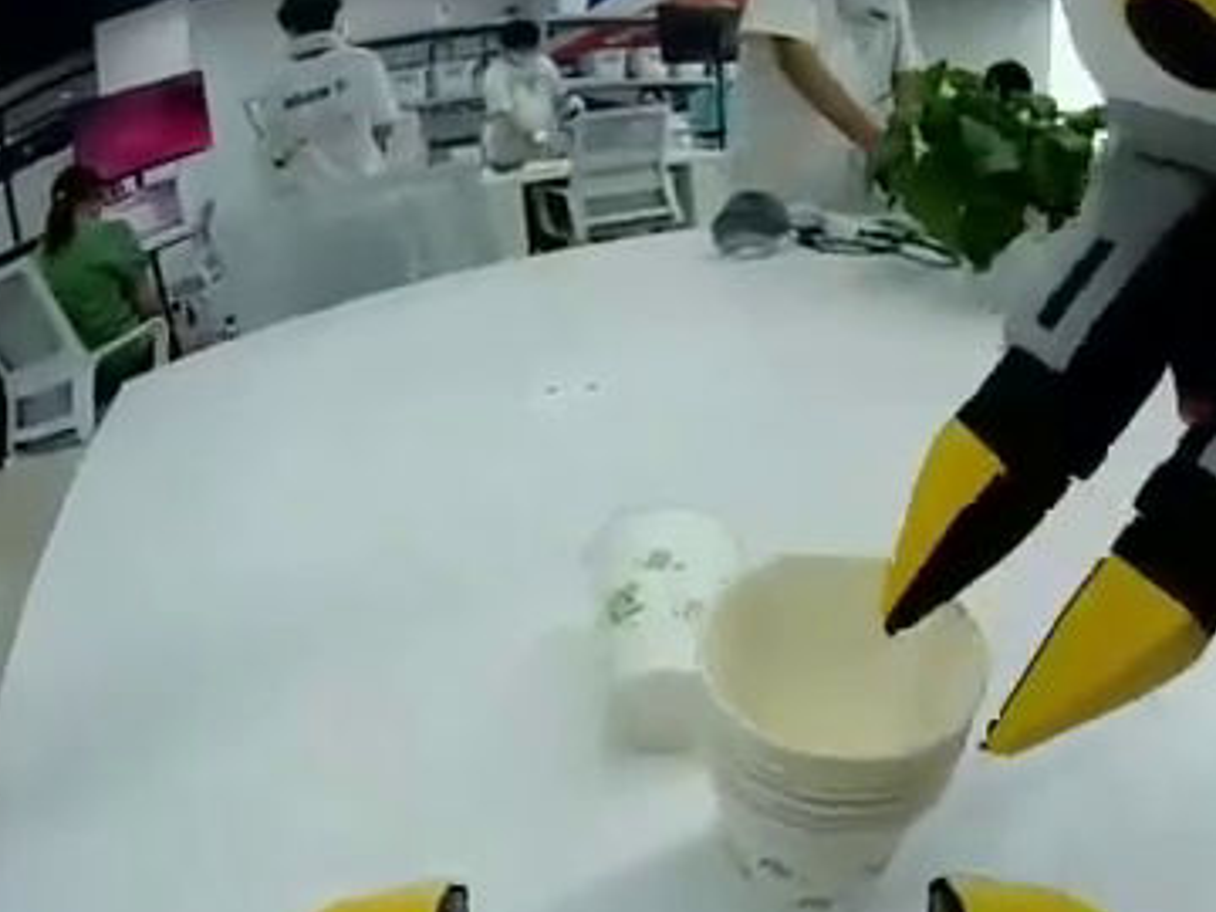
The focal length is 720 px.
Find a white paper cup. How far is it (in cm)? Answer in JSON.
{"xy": [663, 559], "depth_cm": 28.6}
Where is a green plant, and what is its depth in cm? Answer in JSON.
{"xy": [981, 160], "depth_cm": 64.4}
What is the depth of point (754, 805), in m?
0.170
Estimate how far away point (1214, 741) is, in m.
0.264
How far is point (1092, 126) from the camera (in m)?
0.634
